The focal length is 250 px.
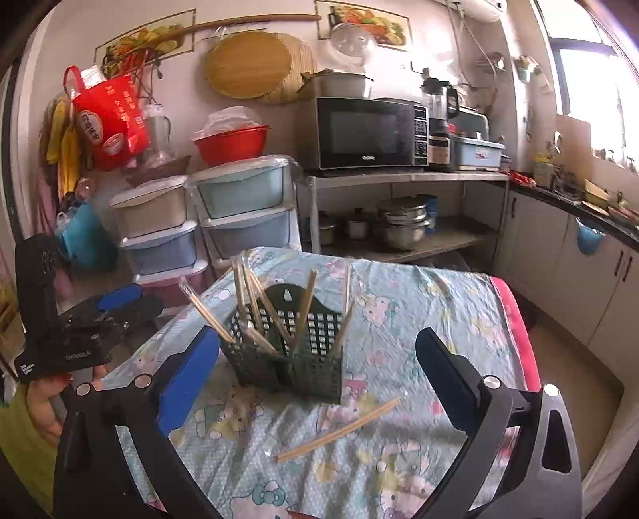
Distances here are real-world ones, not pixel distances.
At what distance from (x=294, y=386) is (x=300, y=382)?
2.2 cm

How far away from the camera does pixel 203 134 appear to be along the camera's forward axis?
710 millimetres

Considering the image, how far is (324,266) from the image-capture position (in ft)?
2.274

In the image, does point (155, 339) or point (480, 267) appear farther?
point (480, 267)

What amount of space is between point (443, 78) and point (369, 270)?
1389mm

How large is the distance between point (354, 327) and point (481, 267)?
1.248 metres

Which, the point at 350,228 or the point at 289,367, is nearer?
the point at 289,367

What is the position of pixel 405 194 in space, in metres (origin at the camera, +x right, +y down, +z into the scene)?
(0.507, -0.394, 1.315)

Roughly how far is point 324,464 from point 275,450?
0.228 ft

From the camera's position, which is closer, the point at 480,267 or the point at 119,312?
the point at 119,312

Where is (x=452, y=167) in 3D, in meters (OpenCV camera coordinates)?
(0.607, -0.426, 0.919)

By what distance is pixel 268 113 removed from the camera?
3.111 ft

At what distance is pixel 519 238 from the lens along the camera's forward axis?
106.3cm

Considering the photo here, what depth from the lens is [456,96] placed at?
774mm

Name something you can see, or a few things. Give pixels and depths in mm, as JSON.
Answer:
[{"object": "pale blue cartoon-print cloth", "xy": [419, 311], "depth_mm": 487}, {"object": "red plastic bowl", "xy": [231, 144], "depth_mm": 709}, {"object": "black microwave oven", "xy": [371, 133], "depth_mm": 777}]

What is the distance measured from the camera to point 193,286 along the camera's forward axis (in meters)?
0.863

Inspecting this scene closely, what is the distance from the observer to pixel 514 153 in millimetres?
1115

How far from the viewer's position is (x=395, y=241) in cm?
102.6
